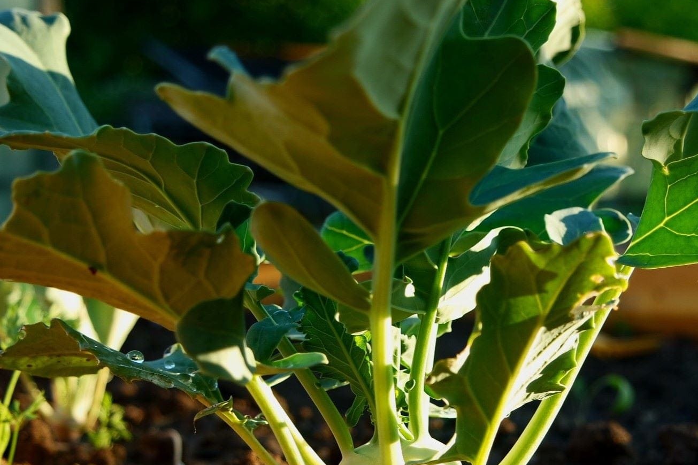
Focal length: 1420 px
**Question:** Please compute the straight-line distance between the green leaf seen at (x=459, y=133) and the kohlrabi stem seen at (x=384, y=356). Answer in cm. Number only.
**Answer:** 9.8

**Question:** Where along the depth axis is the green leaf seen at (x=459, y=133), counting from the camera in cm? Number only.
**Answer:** 55.9

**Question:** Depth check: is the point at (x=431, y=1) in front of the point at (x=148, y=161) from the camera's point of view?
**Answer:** yes

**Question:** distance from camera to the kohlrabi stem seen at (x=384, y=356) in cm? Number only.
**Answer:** 59.0

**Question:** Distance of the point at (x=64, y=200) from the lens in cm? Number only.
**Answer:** 55.4

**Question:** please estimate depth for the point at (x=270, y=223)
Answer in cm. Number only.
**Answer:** 55.5

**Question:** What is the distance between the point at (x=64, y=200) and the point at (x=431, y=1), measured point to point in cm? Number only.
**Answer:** 16.5

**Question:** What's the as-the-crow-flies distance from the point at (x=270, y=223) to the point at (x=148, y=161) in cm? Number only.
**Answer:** 9.1

